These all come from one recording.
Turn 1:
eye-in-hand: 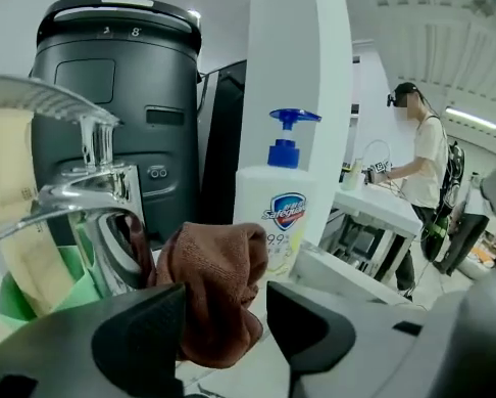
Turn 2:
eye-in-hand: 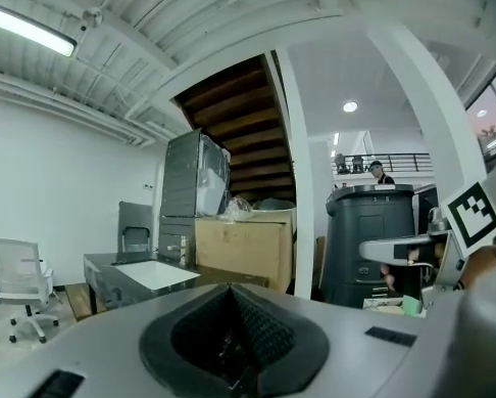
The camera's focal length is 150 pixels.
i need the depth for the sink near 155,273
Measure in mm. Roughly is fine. 634 mm
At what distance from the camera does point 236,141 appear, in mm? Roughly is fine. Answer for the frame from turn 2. 2258 mm
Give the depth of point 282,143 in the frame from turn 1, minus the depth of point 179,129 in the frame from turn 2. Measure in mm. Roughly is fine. -2388 mm
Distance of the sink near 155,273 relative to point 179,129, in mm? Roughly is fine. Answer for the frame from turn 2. 2639 mm
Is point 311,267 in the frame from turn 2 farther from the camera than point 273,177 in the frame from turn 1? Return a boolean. true
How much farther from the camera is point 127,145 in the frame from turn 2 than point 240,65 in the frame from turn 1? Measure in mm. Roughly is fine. 1776 mm
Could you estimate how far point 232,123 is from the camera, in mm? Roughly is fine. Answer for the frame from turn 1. 644 mm
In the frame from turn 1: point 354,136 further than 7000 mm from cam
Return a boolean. false
